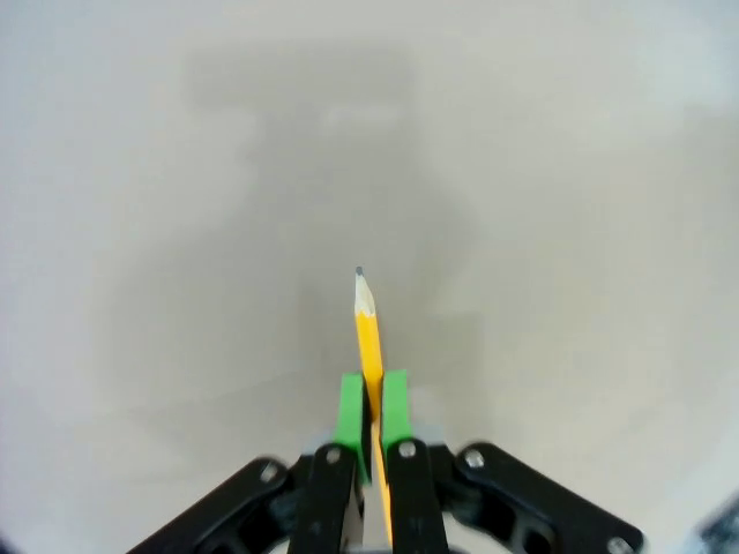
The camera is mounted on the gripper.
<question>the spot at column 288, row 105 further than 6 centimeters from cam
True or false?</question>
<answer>true</answer>
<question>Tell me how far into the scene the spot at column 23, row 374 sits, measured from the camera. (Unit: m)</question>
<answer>0.153 meters</answer>
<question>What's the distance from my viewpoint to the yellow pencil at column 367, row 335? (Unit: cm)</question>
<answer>15.3 centimeters</answer>
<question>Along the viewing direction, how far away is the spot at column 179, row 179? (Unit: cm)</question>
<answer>13.9 centimeters</answer>
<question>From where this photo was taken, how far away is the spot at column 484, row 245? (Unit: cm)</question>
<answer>16.1 centimeters</answer>
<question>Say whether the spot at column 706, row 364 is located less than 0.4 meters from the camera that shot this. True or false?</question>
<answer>true</answer>
